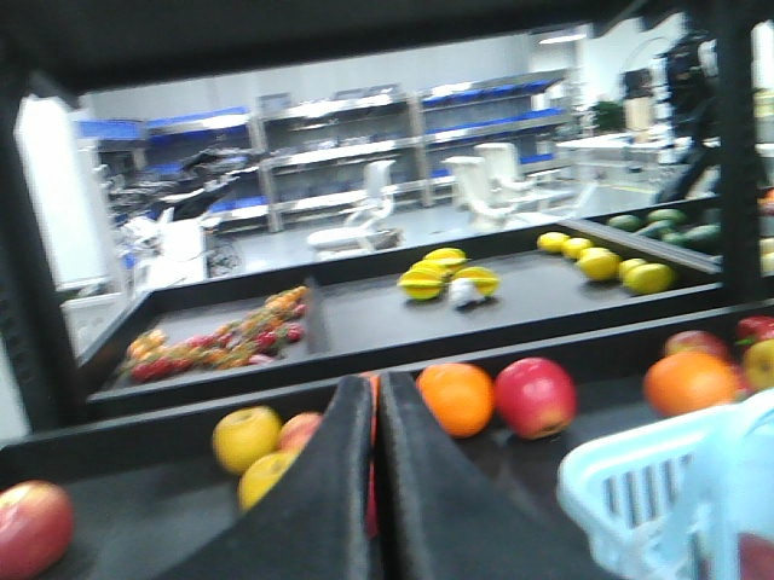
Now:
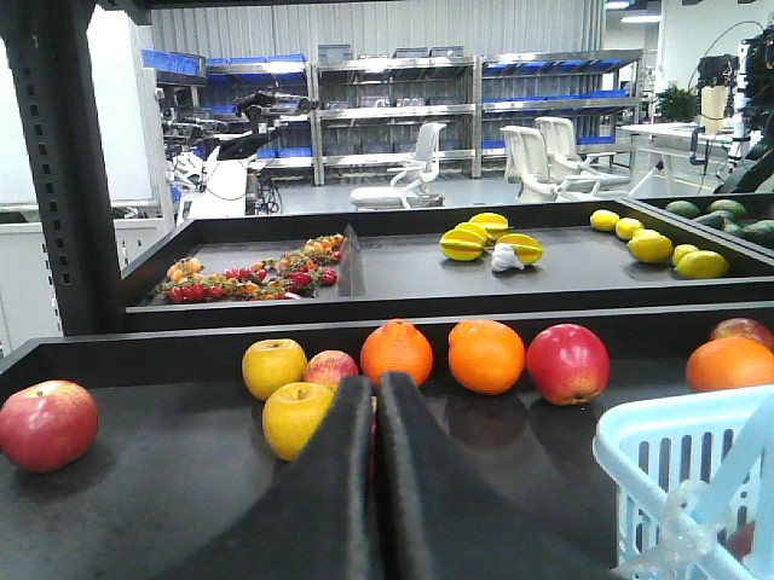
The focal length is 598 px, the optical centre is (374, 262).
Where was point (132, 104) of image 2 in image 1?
[76, 183]
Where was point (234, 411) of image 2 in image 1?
[211, 490]
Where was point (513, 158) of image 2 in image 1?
[460, 188]
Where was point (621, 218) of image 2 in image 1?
[568, 238]
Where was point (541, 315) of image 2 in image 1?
[504, 351]
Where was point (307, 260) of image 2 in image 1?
[271, 318]
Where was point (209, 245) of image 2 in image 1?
[170, 313]
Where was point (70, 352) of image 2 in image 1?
[36, 450]
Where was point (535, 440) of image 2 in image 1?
[512, 479]
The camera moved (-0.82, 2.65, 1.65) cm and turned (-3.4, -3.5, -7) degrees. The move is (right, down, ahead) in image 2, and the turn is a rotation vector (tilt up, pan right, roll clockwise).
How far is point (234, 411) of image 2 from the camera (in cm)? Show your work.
Same point in image 1: (211, 490)
Lens distortion: small
Corrected for the turn = (211, 490) rotated by (3.4, 3.5, 7) degrees = (229, 429)
Shift in y = 429 − 411 = 18 px
Pixels from centre = 429 − 262 = 167 px
Depth = (focal length × move down − pixels from centre × move ahead) ÷ shift = (598 × 2.65 − 167 × 1.65) ÷ 18 = (1584.7 − 275.55) ÷ 18 = 1309.15 ÷ 18 = 72.7 cm
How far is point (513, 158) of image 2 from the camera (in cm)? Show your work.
Same point in image 1: (460, 188)
Lens distortion: small
Corrected for the turn = (460, 188) rotated by (3.4, 3.5, 7) degrees = (509, 164)
Shift in y = 164 − 158 = 6 px, too small to triangulate
Depth by eye ≈ 319.0 cm
